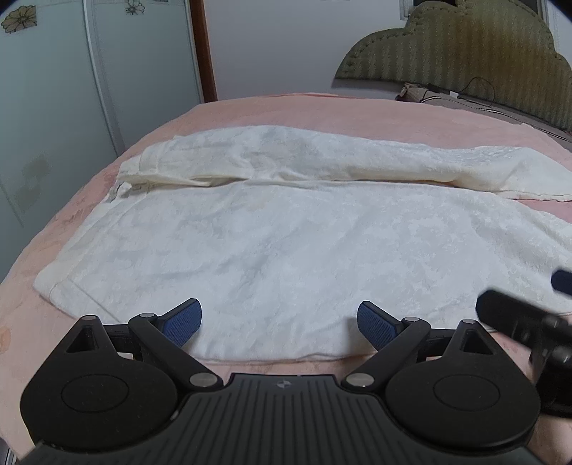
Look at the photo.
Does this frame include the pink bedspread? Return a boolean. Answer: true
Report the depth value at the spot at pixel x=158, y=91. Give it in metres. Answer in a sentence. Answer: The estimated depth of the spot at pixel x=158, y=91 from the camera is 0.971 meters.
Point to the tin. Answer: This photo doesn't show any tin.
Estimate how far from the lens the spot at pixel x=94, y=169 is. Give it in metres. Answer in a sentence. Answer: From where the picture was taken, the spot at pixel x=94, y=169 is about 0.681 meters away.
